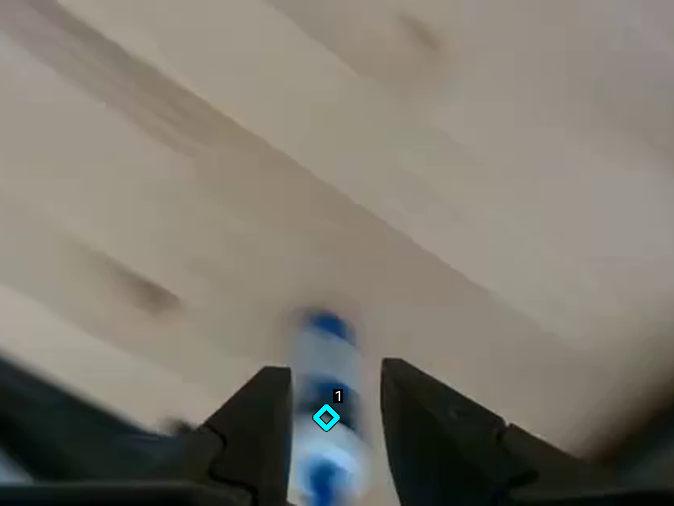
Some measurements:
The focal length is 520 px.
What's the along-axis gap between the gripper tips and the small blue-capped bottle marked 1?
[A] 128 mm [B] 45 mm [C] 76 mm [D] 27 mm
[C] 76 mm
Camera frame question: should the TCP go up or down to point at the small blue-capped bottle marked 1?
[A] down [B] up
[A] down
